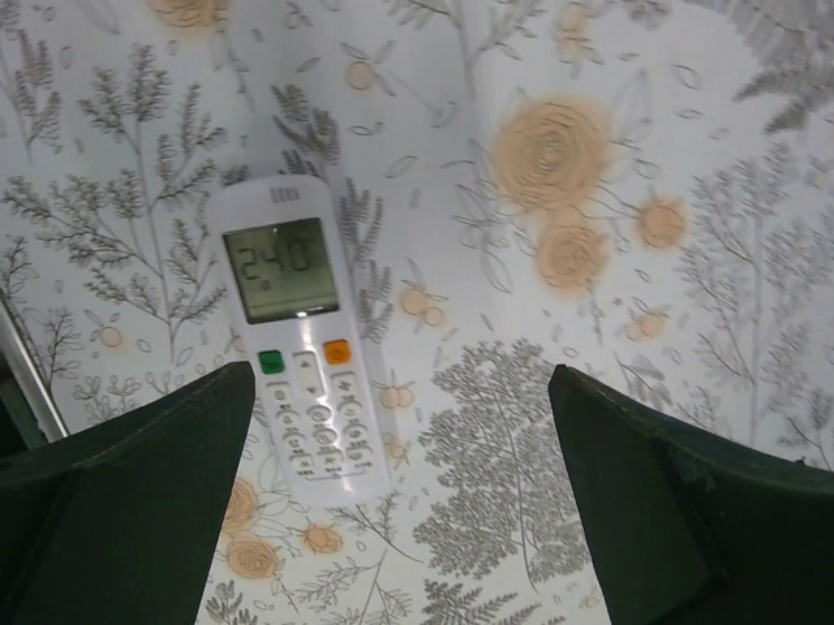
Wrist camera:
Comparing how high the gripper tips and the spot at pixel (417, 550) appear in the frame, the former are higher.
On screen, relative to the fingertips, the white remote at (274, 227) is higher.
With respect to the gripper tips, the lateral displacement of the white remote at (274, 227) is 5 cm left.
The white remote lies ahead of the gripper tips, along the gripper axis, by 6 cm.
